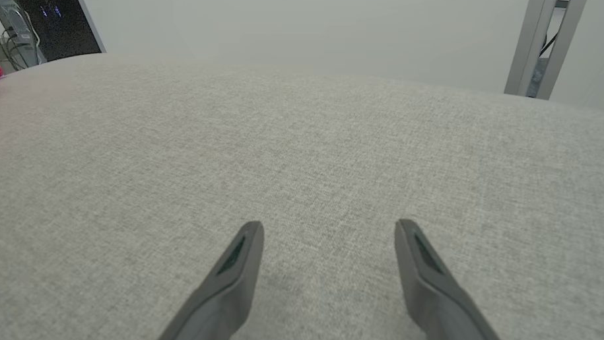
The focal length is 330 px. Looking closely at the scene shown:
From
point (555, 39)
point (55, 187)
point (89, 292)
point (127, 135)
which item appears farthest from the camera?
point (555, 39)

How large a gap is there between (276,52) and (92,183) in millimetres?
484

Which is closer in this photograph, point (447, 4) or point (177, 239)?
point (177, 239)

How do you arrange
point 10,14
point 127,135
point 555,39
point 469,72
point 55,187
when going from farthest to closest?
point 10,14 > point 469,72 > point 555,39 > point 127,135 > point 55,187

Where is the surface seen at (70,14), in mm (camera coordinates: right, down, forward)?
(-837, -564, 1208)

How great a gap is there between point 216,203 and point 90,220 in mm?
55

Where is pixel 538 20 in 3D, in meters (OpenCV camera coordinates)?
(0.297, -0.188, 0.388)

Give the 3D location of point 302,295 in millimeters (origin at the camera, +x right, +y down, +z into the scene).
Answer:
(0, 41, 107)

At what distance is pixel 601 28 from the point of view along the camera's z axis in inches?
14.10

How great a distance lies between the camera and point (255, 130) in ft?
0.653

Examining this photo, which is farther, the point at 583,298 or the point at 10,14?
the point at 10,14

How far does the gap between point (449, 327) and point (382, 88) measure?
0.201 m

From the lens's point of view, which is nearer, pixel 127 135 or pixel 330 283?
pixel 330 283

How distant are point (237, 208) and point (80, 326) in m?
0.066

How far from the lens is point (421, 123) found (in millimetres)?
195

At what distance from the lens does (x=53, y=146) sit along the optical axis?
21.3 centimetres

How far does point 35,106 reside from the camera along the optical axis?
0.289 metres

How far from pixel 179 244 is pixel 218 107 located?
12.6cm

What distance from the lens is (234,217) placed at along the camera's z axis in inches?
5.48

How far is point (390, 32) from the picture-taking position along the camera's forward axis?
483 millimetres

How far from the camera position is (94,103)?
0.272 metres

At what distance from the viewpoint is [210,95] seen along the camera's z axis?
25.5cm

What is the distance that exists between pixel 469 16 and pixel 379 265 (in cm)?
43.7
